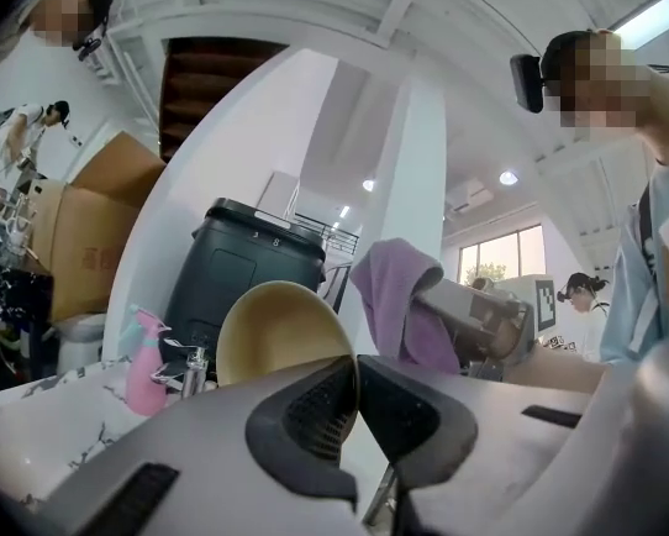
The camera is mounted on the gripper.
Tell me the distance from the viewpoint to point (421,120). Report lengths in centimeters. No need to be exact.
The depth is 62cm.

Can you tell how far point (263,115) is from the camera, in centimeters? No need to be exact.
Close to 98cm.

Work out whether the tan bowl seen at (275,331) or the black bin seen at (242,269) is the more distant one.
My answer is the black bin.

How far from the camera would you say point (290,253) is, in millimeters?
Point (290,253) sits about 707mm away.

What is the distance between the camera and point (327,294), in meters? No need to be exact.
1.08m, roughly.

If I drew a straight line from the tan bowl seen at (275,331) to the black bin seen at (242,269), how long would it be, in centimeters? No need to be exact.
Best guess: 57cm.

